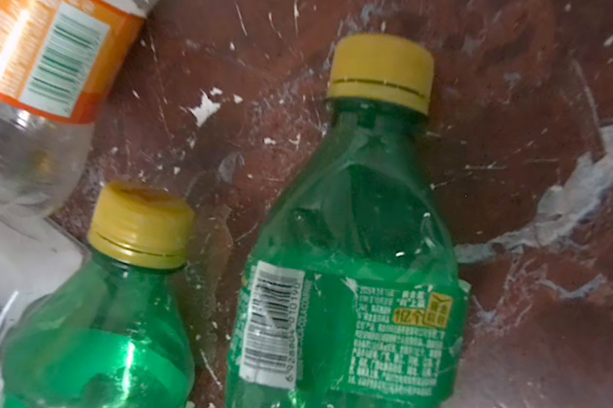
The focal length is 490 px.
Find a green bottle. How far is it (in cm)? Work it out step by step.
Position in the image: (331, 350)
Endpoints: (235, 319), (456, 370)
Span in pixels = sqrt((456 - 235)**2 + (370 - 319)**2) = 227 px
True span ~ 6.3 cm
Depth = focal length * true span / span in pixels = 490 * 6.3 / 227 = 13.6 cm
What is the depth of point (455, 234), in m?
0.159
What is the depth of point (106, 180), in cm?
20.5
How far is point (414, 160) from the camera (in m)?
0.140
